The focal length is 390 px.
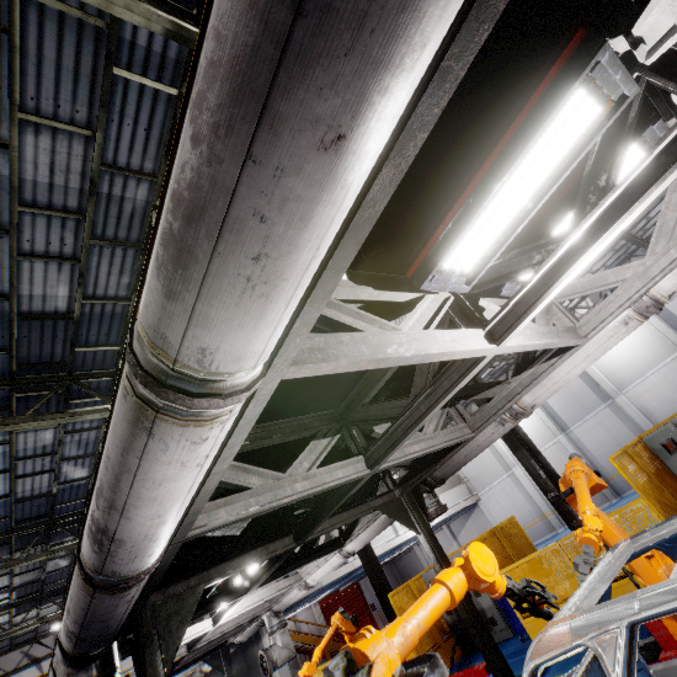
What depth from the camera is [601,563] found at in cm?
295

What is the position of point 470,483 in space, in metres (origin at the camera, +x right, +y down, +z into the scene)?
(9.50, 10.27, 28.21)

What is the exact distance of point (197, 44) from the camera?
2491 millimetres

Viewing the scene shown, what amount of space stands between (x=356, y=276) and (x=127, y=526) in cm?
198

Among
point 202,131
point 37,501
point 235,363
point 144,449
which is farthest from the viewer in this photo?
point 37,501

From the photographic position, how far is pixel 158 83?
558 cm

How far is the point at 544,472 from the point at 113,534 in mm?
9423

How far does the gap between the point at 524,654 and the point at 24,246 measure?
12.6 m

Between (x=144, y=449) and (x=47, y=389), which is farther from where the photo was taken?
(x=47, y=389)

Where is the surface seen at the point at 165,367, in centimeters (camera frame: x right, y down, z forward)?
(-59, 10, 138)

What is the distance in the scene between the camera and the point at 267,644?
55.1 feet

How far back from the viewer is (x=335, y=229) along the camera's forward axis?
1.16 meters

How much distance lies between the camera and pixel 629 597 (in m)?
1.95

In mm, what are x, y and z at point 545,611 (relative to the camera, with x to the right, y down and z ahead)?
(1438, 1877, 2745)

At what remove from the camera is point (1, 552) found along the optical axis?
13.9 metres

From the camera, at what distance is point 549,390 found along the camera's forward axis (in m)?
4.91

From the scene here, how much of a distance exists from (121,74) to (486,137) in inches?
212

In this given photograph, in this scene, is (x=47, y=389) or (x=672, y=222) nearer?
(x=672, y=222)

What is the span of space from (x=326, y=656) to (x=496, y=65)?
31799 mm

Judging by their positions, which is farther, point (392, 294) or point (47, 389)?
point (47, 389)

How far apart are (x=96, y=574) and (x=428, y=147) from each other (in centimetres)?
329

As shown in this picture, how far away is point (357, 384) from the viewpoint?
435 centimetres

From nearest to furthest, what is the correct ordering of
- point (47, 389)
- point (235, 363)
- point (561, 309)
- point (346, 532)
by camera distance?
1. point (235, 363)
2. point (561, 309)
3. point (346, 532)
4. point (47, 389)
